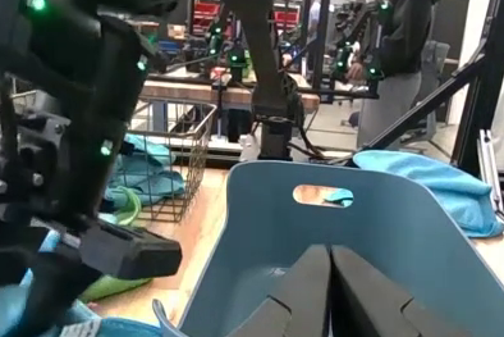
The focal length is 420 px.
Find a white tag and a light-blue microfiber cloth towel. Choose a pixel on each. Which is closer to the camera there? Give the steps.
White tag: pixel (79, 333), depth ≈ 27.3 cm
Light-blue microfiber cloth towel: pixel (461, 191), depth ≈ 61.9 cm
Depths: 27.3 < 61.9
Closer: white tag
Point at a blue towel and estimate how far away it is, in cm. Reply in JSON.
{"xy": [142, 173], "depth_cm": 54.5}
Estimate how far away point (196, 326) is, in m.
0.279
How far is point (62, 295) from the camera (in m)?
0.265
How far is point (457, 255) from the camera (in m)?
0.300
